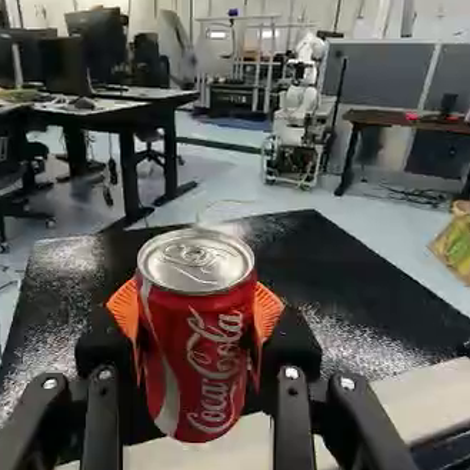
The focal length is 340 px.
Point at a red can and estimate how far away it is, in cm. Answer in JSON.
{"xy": [205, 346], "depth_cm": 15.4}
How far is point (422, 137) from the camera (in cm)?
295.4
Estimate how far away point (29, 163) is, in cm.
204.0
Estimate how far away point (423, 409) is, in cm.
26.7
